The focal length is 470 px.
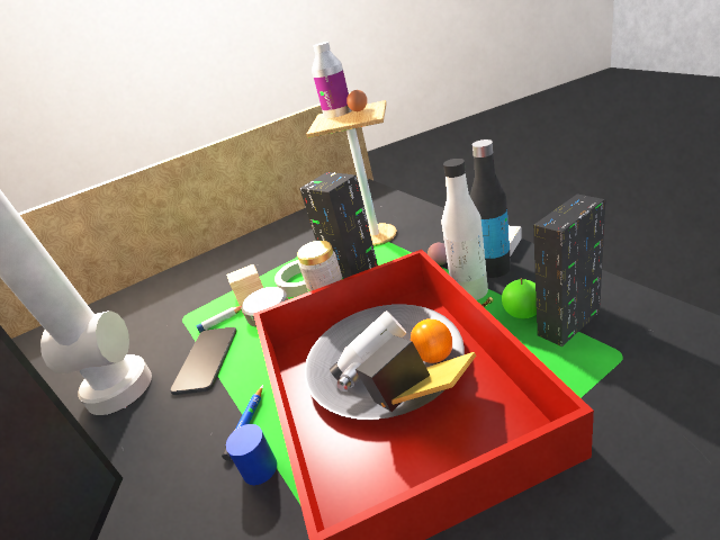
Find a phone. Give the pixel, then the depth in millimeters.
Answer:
(204, 361), 787 millimeters

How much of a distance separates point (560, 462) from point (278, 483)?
1.058 ft

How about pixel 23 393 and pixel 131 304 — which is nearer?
pixel 23 393

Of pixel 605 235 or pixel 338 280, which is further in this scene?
pixel 605 235

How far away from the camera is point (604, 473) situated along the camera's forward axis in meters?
0.490

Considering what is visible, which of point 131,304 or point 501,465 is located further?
point 131,304

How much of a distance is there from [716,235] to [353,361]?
185.1 centimetres

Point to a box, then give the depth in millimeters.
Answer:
(392,371), 560 millimeters

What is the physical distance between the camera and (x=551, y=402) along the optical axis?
1.737 feet

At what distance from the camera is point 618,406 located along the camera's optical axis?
551mm

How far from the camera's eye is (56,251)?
1.008 metres

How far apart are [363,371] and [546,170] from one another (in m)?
2.450

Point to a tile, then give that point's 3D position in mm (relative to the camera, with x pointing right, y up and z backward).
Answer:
(438, 378), at (93, -129, -561)

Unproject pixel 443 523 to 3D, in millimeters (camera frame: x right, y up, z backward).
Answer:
(84, -254, -471)

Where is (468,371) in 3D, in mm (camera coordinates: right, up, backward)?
(149, -139, -644)

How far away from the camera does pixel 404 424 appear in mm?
594

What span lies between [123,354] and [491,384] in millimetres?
559

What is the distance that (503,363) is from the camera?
62.3 cm

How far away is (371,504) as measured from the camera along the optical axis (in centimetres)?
51.5

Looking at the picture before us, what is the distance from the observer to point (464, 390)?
0.618 metres
